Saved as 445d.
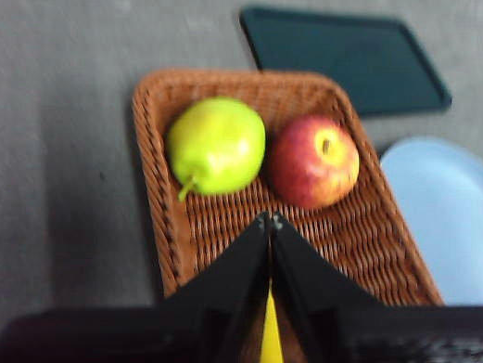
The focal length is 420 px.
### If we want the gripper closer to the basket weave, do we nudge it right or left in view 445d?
right

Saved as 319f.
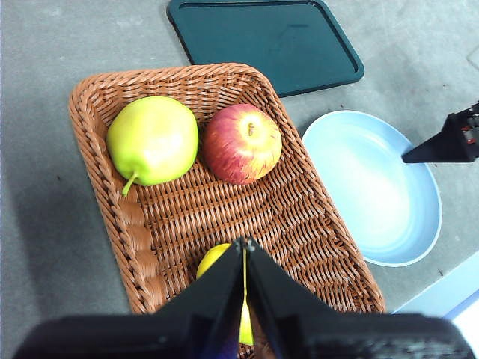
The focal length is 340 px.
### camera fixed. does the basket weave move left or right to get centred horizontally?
right

